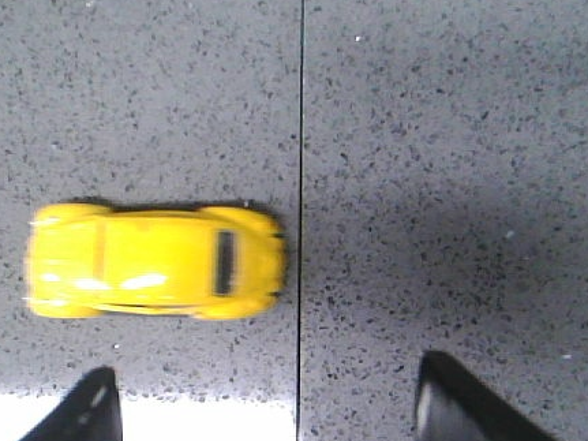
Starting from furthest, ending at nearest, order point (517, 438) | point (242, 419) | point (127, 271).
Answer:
point (242, 419)
point (127, 271)
point (517, 438)

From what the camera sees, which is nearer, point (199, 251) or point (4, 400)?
point (199, 251)

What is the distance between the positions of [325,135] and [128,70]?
92mm

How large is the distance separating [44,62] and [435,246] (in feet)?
0.627

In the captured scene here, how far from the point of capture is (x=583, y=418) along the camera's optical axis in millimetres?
281

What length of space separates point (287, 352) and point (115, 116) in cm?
12.8

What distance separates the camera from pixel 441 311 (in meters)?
0.286

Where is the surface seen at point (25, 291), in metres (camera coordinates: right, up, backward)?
(-0.118, -0.031, -0.289)

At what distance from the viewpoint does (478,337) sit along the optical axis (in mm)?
285

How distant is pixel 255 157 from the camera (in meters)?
0.294

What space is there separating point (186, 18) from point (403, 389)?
0.187 m

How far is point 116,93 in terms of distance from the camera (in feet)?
0.976

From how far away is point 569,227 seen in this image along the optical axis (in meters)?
0.288

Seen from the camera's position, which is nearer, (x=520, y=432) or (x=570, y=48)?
(x=520, y=432)

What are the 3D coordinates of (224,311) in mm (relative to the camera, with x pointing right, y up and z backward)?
(-28, -37, -270)

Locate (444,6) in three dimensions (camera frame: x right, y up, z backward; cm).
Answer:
(6.5, 9.3, -29.8)

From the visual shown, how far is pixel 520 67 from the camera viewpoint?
11.62 inches

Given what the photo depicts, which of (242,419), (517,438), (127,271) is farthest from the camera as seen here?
(242,419)

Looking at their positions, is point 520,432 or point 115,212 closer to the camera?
point 520,432

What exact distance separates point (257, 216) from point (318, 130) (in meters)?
0.047

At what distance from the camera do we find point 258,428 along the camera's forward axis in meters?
0.283

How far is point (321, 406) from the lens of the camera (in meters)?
0.283

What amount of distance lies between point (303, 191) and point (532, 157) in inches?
3.85
